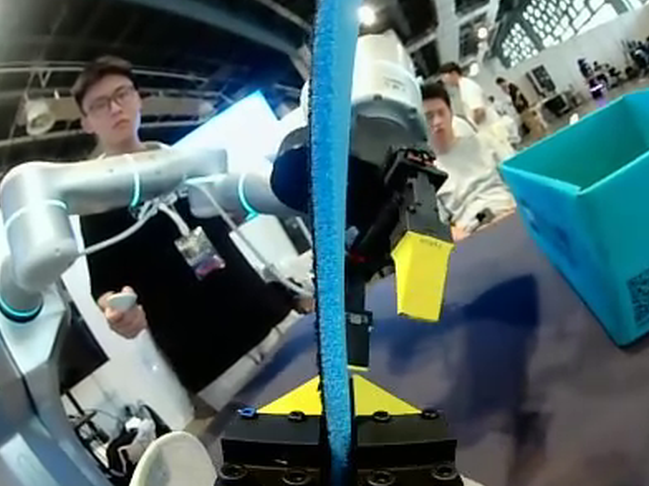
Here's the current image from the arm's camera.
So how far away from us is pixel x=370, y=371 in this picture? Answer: Roughly 0.464 m from the viewpoint.
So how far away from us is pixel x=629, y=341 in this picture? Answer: Roughly 0.192 m from the viewpoint.
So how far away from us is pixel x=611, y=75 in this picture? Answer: Roughly 4.557 m from the viewpoint.
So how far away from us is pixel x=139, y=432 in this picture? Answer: Roughly 1.622 m from the viewpoint.
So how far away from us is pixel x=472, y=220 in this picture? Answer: Roughly 1.340 m from the viewpoint.
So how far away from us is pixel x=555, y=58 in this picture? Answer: Roughly 5.590 m from the viewpoint.
